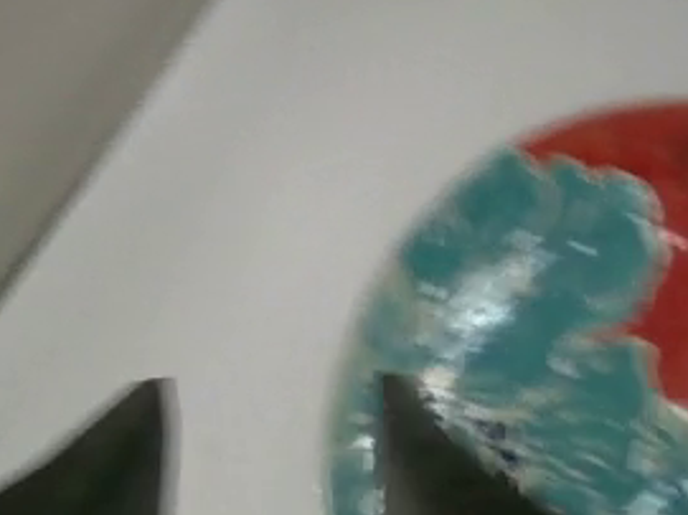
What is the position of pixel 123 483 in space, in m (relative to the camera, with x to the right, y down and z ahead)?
(-0.024, 0.025, 0.109)

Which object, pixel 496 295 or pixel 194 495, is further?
pixel 194 495

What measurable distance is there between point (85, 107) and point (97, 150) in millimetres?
41

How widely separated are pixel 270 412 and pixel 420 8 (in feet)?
0.65

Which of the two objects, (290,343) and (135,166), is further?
(135,166)

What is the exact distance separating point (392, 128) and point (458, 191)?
0.09 metres

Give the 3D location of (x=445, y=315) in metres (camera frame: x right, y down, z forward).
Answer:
(0.037, 0.021, 0.368)

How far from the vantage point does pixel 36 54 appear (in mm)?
597

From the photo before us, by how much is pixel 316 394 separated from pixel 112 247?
0.604ft

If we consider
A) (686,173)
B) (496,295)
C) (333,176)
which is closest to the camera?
(686,173)

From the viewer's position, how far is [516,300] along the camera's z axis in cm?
35.4

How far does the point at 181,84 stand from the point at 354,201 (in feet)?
0.56

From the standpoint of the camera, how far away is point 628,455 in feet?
1.03

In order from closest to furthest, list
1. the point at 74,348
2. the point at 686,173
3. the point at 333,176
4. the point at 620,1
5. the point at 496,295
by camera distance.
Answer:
the point at 686,173 → the point at 496,295 → the point at 620,1 → the point at 333,176 → the point at 74,348

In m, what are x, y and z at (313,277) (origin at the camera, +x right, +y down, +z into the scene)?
(-0.014, 0.009, 0.441)

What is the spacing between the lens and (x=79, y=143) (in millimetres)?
639

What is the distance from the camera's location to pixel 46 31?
1.945ft

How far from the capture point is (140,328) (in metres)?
0.50

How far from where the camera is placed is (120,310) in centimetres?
51.6

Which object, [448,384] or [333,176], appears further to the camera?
[333,176]

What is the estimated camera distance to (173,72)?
57.5 cm

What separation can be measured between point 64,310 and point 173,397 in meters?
0.12

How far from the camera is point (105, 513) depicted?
100 mm
